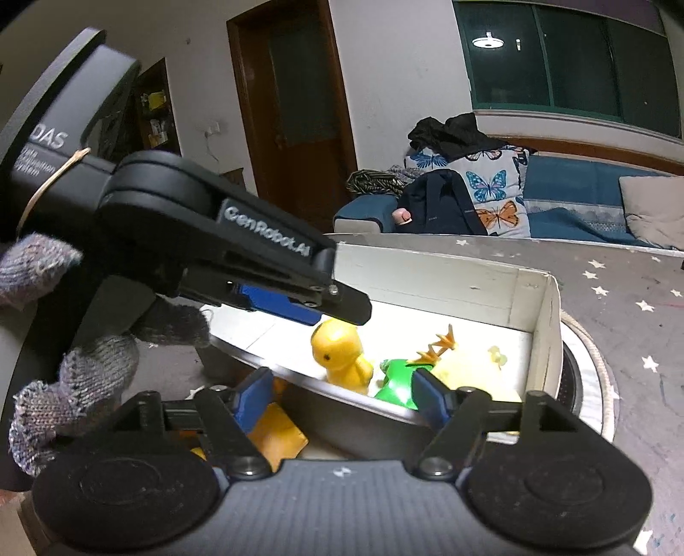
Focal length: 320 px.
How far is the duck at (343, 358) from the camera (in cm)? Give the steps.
Physical size ~ 2.9 cm
Endpoints: (323, 367), (363, 350)
Size in the image = sqrt((363 - 323)**2 + (367 - 350)**2) = 43 px
Depth = focal length * physical size / size in the image = 320 * 2.9 / 43 = 21.6 cm
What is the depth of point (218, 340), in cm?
23.3
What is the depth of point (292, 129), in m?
2.250
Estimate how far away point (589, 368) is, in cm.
22.5
